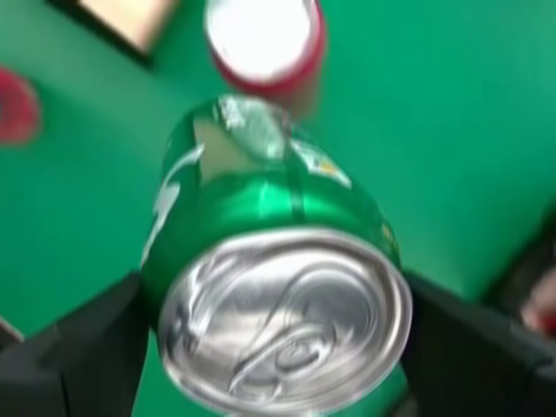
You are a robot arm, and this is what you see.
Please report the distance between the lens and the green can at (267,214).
3.2 inches.

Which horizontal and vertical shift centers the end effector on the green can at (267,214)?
Left by 0.2 inches and up by 1.1 inches.

